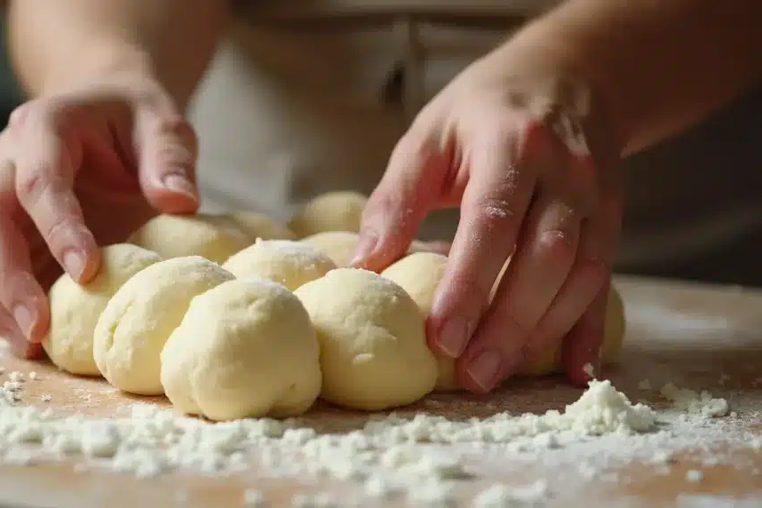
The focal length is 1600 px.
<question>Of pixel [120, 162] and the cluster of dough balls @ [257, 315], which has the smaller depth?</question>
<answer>The nearer one is the cluster of dough balls @ [257, 315].</answer>
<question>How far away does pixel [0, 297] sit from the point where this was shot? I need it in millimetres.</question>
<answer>Around 799 mm.</answer>
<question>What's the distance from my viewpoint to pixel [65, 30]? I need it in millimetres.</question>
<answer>985 mm or so.</answer>
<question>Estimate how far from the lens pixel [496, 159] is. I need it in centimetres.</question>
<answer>About 74.5 cm from the camera.</answer>
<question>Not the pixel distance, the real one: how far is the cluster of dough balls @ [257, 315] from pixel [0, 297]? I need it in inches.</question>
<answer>~6.6 in</answer>
